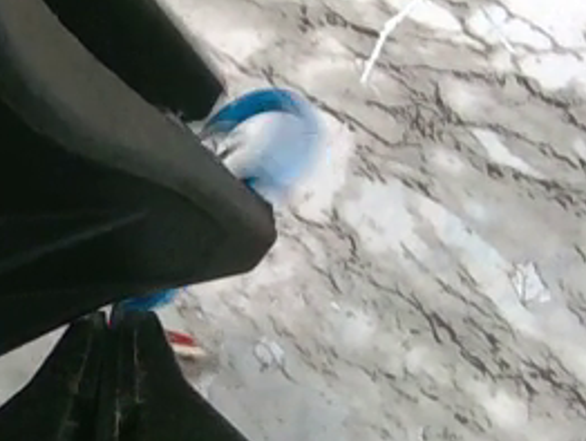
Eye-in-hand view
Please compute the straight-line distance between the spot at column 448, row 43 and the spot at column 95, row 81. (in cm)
Close to 18.0 centimetres.
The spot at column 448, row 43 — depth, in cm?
Maybe 26.0 centimetres.
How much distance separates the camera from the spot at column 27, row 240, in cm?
About 11.0 centimetres.
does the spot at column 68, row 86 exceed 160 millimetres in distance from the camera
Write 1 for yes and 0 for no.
0
